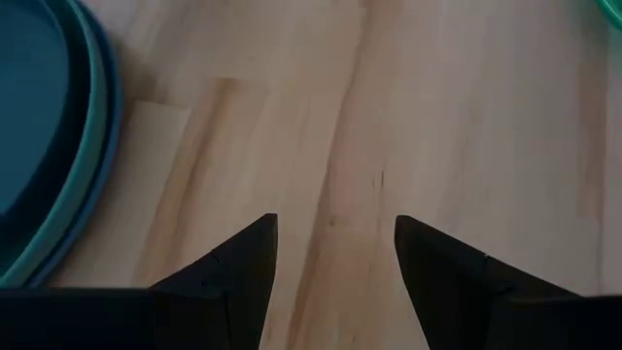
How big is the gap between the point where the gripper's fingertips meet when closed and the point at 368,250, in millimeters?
58

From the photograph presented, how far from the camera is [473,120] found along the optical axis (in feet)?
0.569

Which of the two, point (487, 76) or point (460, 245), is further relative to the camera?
point (487, 76)

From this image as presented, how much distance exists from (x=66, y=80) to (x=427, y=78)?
202 millimetres

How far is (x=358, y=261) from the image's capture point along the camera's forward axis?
0.527ft

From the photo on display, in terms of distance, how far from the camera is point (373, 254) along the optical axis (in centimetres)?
16.1

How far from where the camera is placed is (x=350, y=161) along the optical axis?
0.576ft

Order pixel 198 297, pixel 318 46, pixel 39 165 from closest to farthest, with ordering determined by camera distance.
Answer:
pixel 198 297 → pixel 39 165 → pixel 318 46

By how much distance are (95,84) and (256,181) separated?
0.327 feet

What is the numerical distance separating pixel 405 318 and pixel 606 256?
0.098m

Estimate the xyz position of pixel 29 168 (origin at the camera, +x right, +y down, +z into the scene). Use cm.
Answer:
(-17.6, -0.6, 19.3)

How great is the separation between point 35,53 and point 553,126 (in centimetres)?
32.4

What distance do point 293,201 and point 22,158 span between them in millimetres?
175

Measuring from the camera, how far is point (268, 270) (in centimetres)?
9.2

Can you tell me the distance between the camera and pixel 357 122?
18.1cm

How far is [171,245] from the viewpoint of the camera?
0.175 m

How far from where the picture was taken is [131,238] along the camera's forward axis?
0.179m

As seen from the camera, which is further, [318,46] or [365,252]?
[318,46]

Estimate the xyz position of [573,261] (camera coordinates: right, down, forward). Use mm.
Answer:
(123, 39, 147)

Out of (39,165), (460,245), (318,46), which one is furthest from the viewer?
(318,46)

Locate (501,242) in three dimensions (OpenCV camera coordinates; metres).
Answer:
(0.092, 0.032, 0.154)

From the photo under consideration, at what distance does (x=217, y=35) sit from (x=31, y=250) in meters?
0.160

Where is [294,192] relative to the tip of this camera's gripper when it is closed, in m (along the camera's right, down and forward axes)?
(-0.020, -0.012, 0.065)

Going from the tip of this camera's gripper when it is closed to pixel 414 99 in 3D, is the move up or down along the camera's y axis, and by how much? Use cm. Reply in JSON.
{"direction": "up", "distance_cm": 6.4}

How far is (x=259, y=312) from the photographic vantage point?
84 mm

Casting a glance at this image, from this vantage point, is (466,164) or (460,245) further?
(466,164)

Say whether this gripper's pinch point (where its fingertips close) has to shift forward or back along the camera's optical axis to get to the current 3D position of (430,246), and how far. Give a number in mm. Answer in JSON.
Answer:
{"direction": "back", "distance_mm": 28}
